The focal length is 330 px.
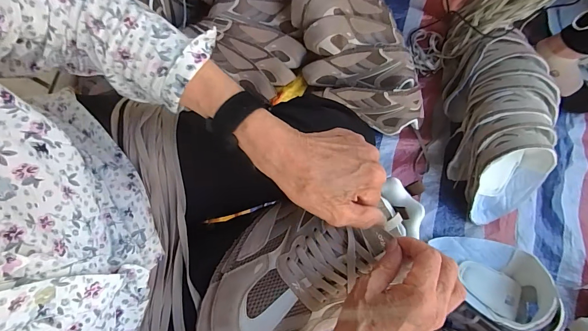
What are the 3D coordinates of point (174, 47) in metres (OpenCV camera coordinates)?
(-0.098, -0.096, 0.265)

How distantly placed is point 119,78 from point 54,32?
0.055 metres

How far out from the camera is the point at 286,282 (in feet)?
1.085

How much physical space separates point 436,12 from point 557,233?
66.1cm

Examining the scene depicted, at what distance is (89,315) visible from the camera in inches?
9.63

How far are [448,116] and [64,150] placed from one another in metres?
0.831

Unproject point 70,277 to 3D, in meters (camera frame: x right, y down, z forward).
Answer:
(-0.159, 0.079, 0.231)

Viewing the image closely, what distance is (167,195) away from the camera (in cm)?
36.2

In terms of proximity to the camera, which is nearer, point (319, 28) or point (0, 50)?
point (0, 50)

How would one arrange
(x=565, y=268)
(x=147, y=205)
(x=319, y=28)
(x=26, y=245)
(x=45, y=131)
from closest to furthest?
(x=26, y=245) → (x=45, y=131) → (x=147, y=205) → (x=319, y=28) → (x=565, y=268)

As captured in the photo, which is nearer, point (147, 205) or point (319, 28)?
point (147, 205)

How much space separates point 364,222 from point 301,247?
7.7 cm

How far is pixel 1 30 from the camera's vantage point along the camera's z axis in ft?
0.694

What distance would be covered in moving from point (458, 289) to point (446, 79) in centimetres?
71.4

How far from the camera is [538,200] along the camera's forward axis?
834 mm

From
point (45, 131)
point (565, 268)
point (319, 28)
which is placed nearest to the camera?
point (45, 131)

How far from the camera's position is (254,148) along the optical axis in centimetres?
26.6

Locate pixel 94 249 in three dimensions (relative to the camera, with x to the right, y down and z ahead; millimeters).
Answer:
(-162, 68, 264)

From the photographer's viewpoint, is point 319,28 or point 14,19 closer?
point 14,19

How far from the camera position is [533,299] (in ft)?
2.390

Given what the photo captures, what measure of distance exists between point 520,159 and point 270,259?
0.695m

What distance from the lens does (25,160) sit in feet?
0.742

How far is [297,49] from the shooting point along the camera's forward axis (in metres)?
0.771
